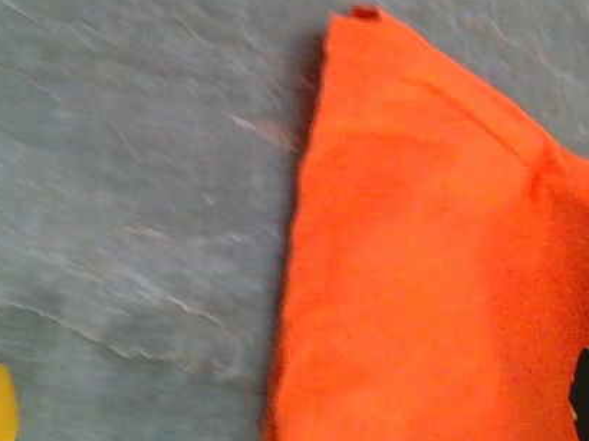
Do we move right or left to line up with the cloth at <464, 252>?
right
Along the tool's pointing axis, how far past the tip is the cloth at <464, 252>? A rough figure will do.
18 centimeters
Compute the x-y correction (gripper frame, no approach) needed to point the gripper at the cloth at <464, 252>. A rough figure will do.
right by 9 centimeters, down by 10 centimeters
